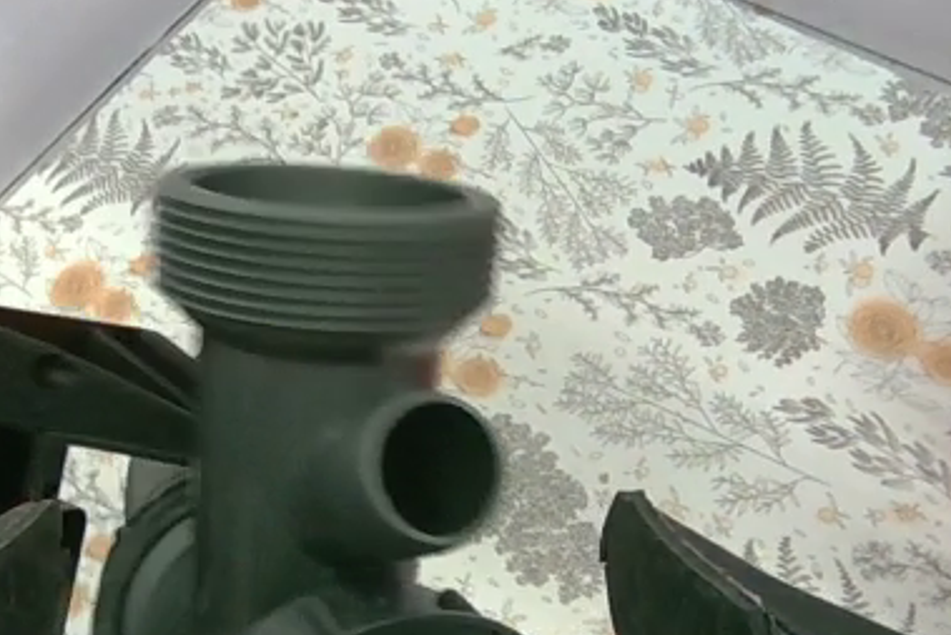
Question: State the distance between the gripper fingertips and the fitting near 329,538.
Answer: 12mm

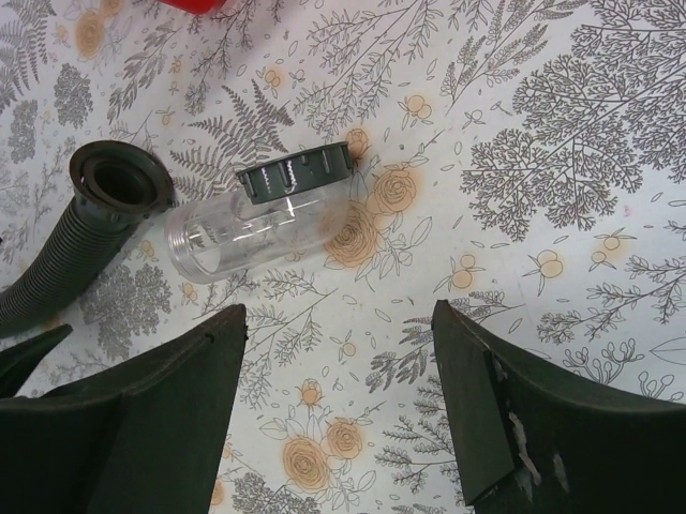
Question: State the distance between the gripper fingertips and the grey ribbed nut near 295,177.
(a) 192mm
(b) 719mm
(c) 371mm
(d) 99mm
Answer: d

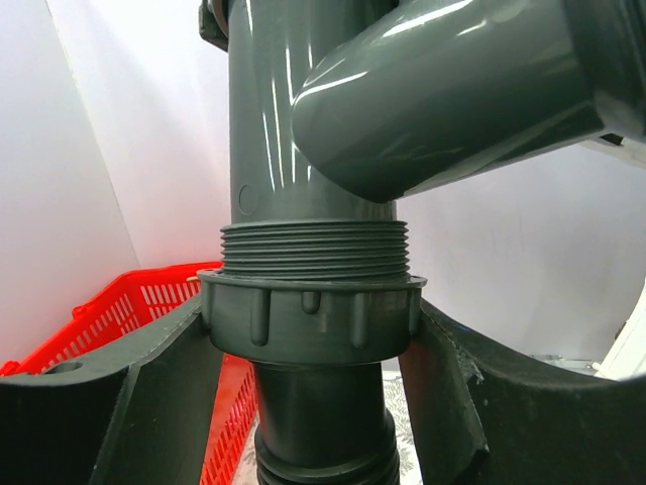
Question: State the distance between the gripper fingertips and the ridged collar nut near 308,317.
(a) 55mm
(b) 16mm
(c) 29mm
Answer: a

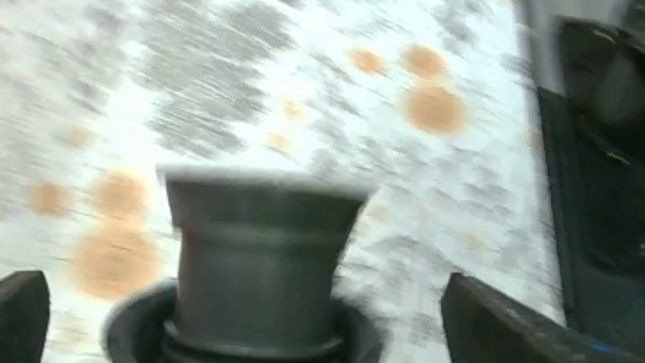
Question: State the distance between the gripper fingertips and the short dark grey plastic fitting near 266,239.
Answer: 14mm

